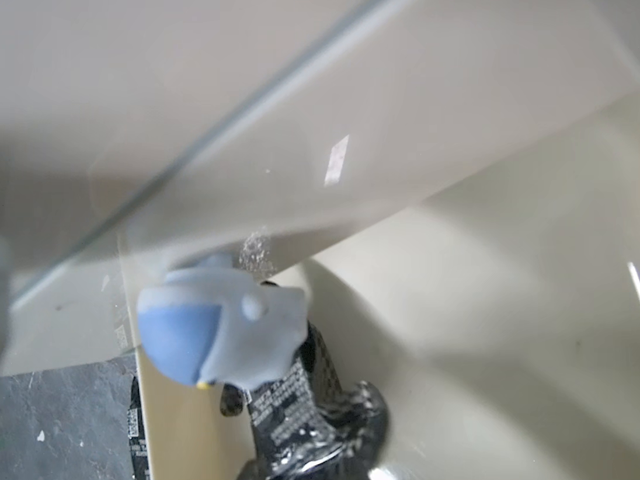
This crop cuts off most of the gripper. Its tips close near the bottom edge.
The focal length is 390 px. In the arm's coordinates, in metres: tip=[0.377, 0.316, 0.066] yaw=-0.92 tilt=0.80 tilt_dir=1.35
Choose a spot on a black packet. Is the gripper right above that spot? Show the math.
Black packet: pixel (292, 416)
Where the gripper would land: (380, 422)
Offset right in the picture ≈ -0.028 m
Offset up in the picture ≈ 0.000 m
Picture right, in the arm's axes = (cos(yaw), sin(yaw)) = (cos(-0.92), sin(-0.92)) = (0.606, -0.796)
Picture up, in the arm's axes = (-sin(yaw), cos(yaw)) = (0.796, 0.606)
Move = offset right * picture right + offset up * picture up = -0.028 * (0.606, -0.796) + 0.000 * (0.796, 0.606) = (-0.017, 0.022) m
Goal = tip + move = (0.377, 0.316) + (-0.017, 0.022) = (0.360, 0.338) m
Distance to move = sqrt((-0.017)^2 + 0.022^2) = 0.028 m
Lined up (within 0.02 m)? 0.028 >= 0.02, so no
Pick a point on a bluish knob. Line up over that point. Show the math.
Bluish knob: pixel (208, 330)
Where the gripper would land: (380, 422)
Offset right in the picture ≈ 0.004 m
Offset up in the picture ≈ 0.033 m
Picture right, in the arm's axes = (cos(yaw), sin(yaw)) = (cos(-0.92), sin(-0.92)) = (0.606, -0.796)
Picture up, in the arm's axes = (-sin(yaw), cos(yaw)) = (0.796, 0.606)
Move = offset right * picture right + offset up * picture up = 0.004 * (0.606, -0.796) + 0.033 * (0.796, 0.606) = (0.029, 0.017) m
Goal = tip + move = (0.377, 0.316) + (0.029, 0.017) = (0.406, 0.333) m
Distance to move = sqrt(0.029^2 + 0.017^2) = 0.034 m
Already lined up (within 0.02 m)? 0.034 >= 0.02, so no
